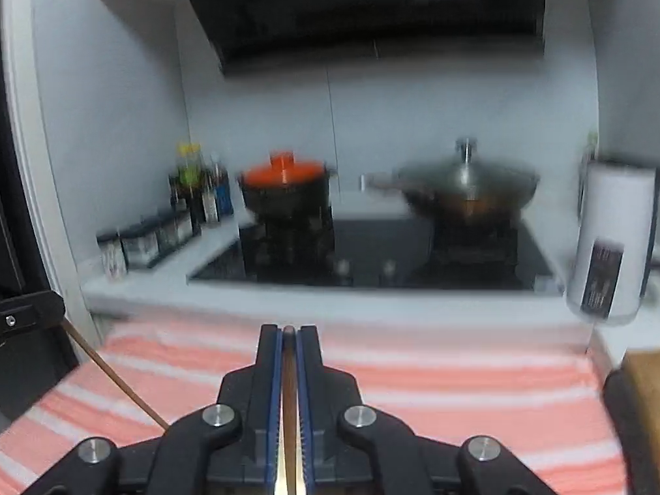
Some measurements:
Compared to 8 centimetres, is the red-lidded pot wider? True or false?
true
Give the 3D distance separating the kettle near 620,197 and the red-lidded pot near 287,188. Round it. Answer in a sentence.
The kettle near 620,197 and the red-lidded pot near 287,188 are 64 centimetres apart.
Identify the one closer to the camera: the red-lidded pot or the kettle. Answer in a sentence.
When the red-lidded pot and the kettle are compared by distance to the camera, the closer is the kettle.
